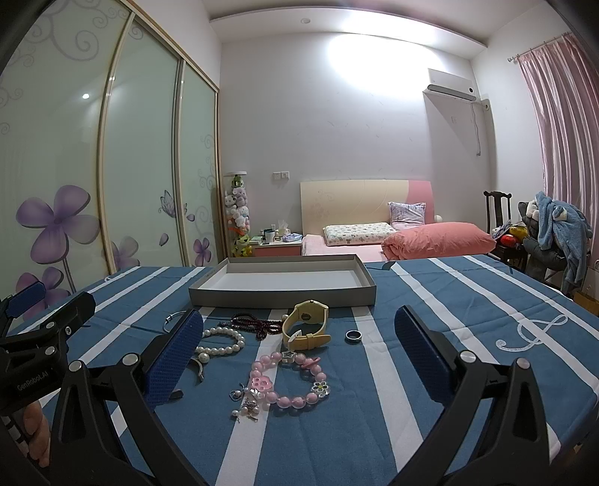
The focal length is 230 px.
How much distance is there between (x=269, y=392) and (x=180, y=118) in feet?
6.255

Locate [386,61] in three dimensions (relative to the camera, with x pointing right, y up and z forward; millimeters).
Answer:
(1052, 2209, 2010)

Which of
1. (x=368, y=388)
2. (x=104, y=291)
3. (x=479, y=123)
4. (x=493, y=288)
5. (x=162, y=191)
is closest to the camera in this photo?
(x=368, y=388)

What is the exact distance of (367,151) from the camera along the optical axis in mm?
2267

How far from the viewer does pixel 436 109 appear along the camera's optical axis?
210.2 centimetres

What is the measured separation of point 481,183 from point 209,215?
10.768 ft

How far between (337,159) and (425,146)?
1081 millimetres

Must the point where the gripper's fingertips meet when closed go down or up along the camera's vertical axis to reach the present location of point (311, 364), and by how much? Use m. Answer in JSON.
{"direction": "down", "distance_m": 0.092}

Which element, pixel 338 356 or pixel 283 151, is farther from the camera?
pixel 283 151

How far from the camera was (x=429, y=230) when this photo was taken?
127.9 centimetres

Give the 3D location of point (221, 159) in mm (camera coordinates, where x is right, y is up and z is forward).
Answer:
(-861, 925, 2341)

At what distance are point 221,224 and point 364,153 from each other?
173.5 centimetres

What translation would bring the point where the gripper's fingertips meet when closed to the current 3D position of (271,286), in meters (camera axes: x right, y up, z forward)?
(-0.058, -0.054, 0.337)

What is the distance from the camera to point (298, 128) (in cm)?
225.2

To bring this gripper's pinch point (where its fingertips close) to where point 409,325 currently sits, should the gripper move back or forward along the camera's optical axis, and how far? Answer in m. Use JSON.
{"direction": "back", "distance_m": 0.039}

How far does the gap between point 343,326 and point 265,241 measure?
1.957 m

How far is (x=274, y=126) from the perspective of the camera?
2257 mm

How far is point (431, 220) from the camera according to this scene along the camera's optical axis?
224.8cm

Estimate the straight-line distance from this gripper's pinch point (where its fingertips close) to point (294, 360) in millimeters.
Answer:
145

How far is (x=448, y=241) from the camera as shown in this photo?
1.156 metres

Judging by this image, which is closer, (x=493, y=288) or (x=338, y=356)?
(x=338, y=356)

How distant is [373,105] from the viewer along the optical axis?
7.072ft

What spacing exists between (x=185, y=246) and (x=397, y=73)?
2949 mm

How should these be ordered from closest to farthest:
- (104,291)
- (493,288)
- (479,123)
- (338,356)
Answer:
1. (338,356)
2. (493,288)
3. (104,291)
4. (479,123)

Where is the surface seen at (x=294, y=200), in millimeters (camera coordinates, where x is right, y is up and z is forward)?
(-59, 445, 2403)

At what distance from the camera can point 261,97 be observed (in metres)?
2.190

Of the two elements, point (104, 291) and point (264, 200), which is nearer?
point (104, 291)
